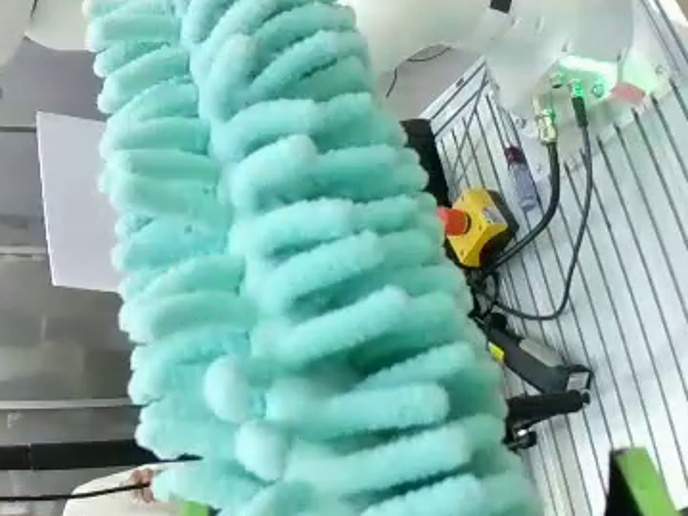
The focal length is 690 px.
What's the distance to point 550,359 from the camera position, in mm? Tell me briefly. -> Looking through the camera, point 550,359 is about 798 mm away.
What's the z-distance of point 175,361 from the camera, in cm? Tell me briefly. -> The range from the camera to point 175,361 is 14.3 cm.
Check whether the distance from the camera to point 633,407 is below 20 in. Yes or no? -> No.
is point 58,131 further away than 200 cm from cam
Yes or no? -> No.
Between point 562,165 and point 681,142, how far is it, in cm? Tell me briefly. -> The distance separating point 681,142 and point 562,165 is roughly 17.4 cm.
